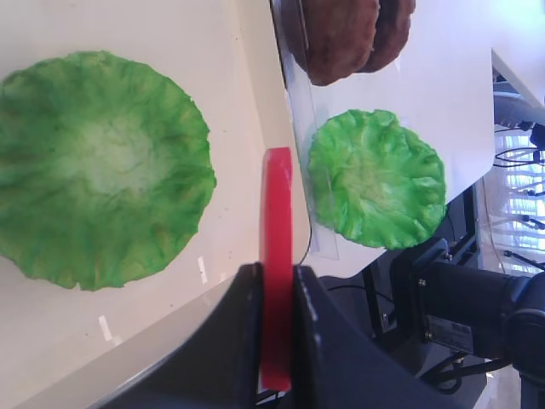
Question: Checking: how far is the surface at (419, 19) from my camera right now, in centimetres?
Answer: About 46.1 cm.

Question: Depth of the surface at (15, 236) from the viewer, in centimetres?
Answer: About 18.6 cm.

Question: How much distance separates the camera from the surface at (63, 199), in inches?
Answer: About 7.9 in.

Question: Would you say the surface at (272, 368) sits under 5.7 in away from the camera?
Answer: Yes.

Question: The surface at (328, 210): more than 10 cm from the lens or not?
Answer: Yes.

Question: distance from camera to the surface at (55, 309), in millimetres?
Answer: About 220 mm.

